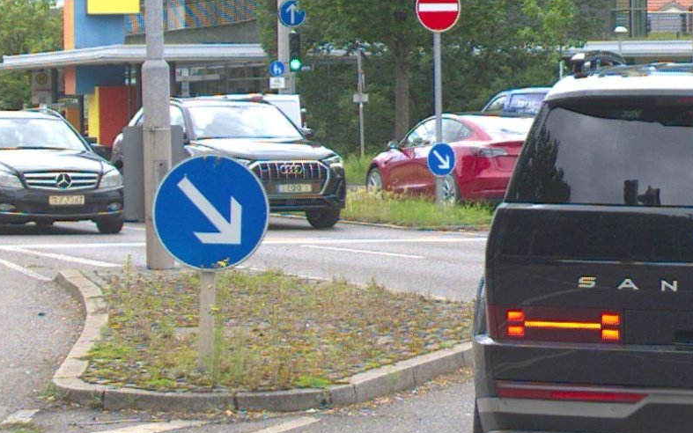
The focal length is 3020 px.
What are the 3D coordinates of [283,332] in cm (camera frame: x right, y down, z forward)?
(-40, 74, 1933)

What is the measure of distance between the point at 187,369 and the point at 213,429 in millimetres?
1798

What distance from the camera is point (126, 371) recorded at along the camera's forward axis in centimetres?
1661

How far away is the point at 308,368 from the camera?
55.7 ft

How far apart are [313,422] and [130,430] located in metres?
0.90

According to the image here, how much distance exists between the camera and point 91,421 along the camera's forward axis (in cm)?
1511

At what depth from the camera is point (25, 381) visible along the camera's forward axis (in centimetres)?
1744

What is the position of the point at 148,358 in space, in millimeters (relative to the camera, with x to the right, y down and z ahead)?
(-1125, 800, 17169)

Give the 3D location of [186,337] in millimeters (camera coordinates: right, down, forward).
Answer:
(-1000, 750, 18858)

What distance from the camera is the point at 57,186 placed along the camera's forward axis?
113 ft

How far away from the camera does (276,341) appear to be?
18773mm

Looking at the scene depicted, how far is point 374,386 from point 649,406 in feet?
19.7

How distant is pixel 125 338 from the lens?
62.5ft

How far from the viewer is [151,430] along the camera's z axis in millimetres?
14757

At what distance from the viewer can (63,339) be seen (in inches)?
792
